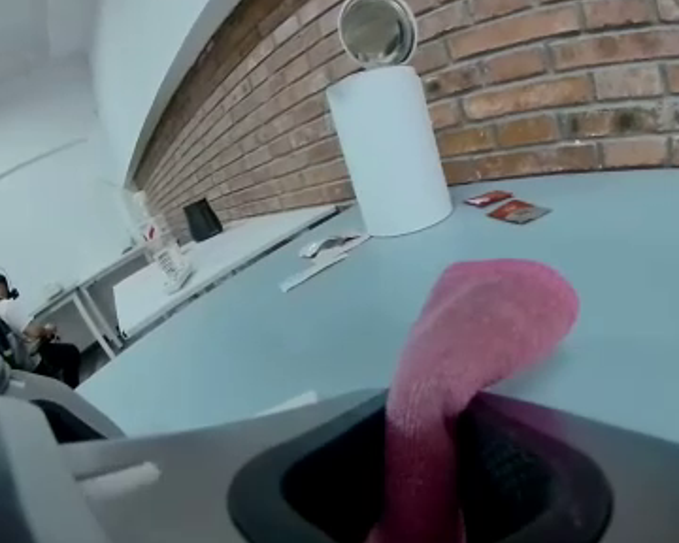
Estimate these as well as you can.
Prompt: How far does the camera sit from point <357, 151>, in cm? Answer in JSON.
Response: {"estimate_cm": 36.4}

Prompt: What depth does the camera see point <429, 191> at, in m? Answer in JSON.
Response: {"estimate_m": 0.360}

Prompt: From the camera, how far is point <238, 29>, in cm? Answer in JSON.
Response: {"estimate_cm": 79.0}

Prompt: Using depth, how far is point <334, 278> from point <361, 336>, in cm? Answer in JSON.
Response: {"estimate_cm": 13.2}

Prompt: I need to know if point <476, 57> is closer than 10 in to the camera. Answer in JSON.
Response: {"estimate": false}

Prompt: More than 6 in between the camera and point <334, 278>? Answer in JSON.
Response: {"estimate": true}

